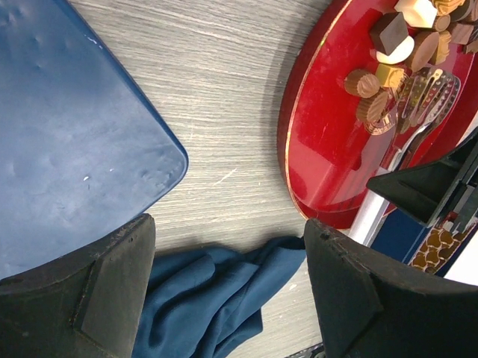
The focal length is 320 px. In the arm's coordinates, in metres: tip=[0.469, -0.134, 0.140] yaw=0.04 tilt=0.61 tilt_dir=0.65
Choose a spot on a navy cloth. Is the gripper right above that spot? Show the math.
Navy cloth: pixel (213, 283)
Where the gripper would land: (154, 138)
Error right in the image ≈ 0.035 m
Error up in the image ≈ -0.155 m
Image right, in the arm's axes = (cos(yaw), sin(yaw)) = (cos(0.04), sin(0.04)) = (0.999, 0.040)
Image up, in the arm's axes = (-sin(yaw), cos(yaw)) = (-0.040, 0.999)
Move = error right · image right + error up · image up = 0.035 · (0.999, 0.040) + (-0.155) · (-0.040, 0.999) = (0.041, -0.153) m
Target = tip + move = (0.469, -0.134) + (0.041, -0.153) = (0.510, -0.287) m
Length of the move = √(0.041² + (-0.153)²) = 0.158 m
Lined up (within 0.02 m)? 0.158 ≥ 0.02, so no
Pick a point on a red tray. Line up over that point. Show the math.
Red tray: pixel (331, 154)
Where the gripper would land: (154, 138)
Error right in the image ≈ 0.191 m
Error up in the image ≈ -0.061 m
Image right, in the arm's axes = (cos(yaw), sin(yaw)) = (cos(0.04), sin(0.04)) = (0.999, 0.040)
Image up, in the arm's axes = (-sin(yaw), cos(yaw)) = (-0.040, 0.999)
Move = error right · image right + error up · image up = 0.191 · (0.999, 0.040) + (-0.061) · (-0.040, 0.999) = (0.193, -0.053) m
Target = tip + move = (0.469, -0.134) + (0.193, -0.053) = (0.662, -0.187) m
Length of the move = √(0.193² + (-0.053)²) = 0.200 m
Lined up to begin with (within 0.02 m)? 0.200 ≥ 0.02, so no
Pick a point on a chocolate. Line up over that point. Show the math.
Chocolate: pixel (388, 31)
Where the gripper would land: (154, 138)
Error right in the image ≈ 0.208 m
Error up in the image ≈ 0.063 m
Image right, in the arm's axes = (cos(yaw), sin(yaw)) = (cos(0.04), sin(0.04)) = (0.999, 0.040)
Image up, in the arm's axes = (-sin(yaw), cos(yaw)) = (-0.040, 0.999)
Move = error right · image right + error up · image up = 0.208 · (0.999, 0.040) + 0.063 · (-0.040, 0.999) = (0.205, 0.071) m
Target = tip + move = (0.469, -0.134) + (0.205, 0.071) = (0.674, -0.063) m
Length of the move = √(0.205² + 0.071²) = 0.217 m
Lined up to begin with (within 0.02 m)? 0.217 ≥ 0.02, so no
